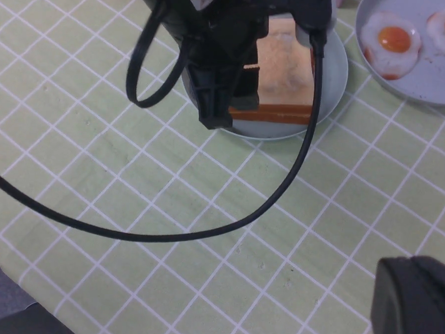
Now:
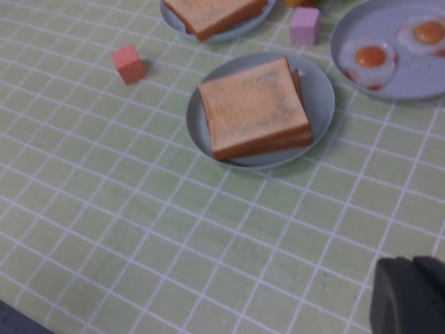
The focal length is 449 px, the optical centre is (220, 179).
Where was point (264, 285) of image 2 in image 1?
[228, 267]
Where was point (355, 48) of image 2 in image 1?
[381, 24]
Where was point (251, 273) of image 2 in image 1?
[217, 250]
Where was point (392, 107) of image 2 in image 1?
[402, 104]
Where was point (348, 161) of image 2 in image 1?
[343, 153]
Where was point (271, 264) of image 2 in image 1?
[239, 244]
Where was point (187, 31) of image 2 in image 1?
out of view
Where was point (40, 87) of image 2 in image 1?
out of view
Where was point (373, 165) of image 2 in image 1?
[367, 164]
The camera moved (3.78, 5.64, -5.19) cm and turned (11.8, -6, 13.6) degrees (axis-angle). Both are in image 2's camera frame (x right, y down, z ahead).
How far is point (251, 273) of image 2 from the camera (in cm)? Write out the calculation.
Match in image 1: (217, 250)
Lens distortion: small
Corrected for the turn = (217, 250) rotated by (-11.8, 6, -13.6) degrees = (294, 342)
Disparity in y = 342 − 273 = 69 px
Pixels from centre = 342 − 179 = 163 px
Depth = (focal length × move down − pixels from centre × move ahead) ÷ disparity = (449 × 5.64 − 163 × (-5.19)) ÷ 69 = (2532.36 − (-845.97)) ÷ 69 = 3378.33 ÷ 69 = 49.0 cm
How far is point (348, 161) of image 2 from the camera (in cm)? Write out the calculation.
Match in image 1: (343, 153)
Lens distortion: small
Corrected for the turn = (343, 153) rotated by (-11.8, 6, -13.6) degrees = (396, 211)
Disparity in y = 211 − 161 = 50 px
Pixels from centre = 211 − 179 = 32 px
Depth = (focal length × move down − pixels from centre × move ahead) ÷ disparity = (449 × 5.64 − 32 × (-5.19)) ÷ 50 = (2532.36 − (-166.08)) ÷ 50 = 2698.44 ÷ 50 = 54.0 cm
